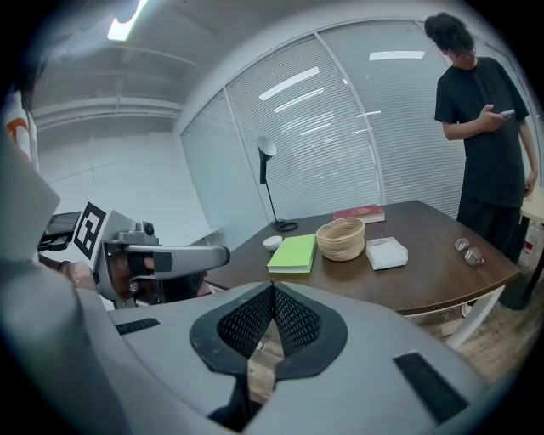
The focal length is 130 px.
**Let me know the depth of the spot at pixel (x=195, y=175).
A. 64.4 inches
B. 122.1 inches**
A. 64.4 inches

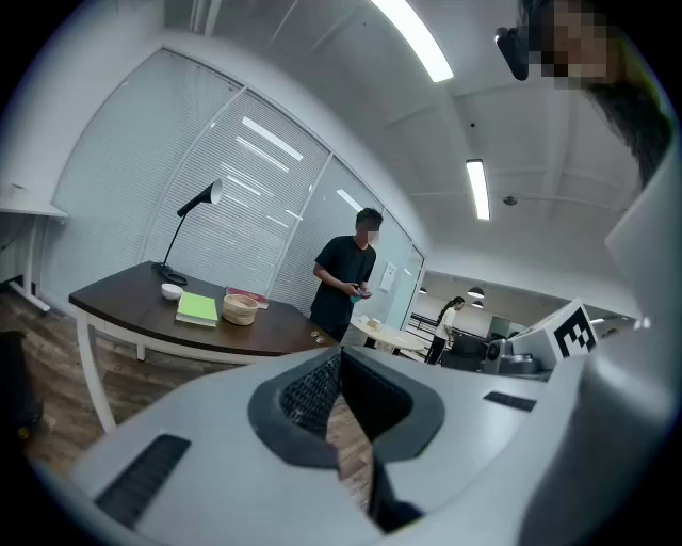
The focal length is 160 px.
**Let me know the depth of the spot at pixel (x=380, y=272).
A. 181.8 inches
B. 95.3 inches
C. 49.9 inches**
B. 95.3 inches

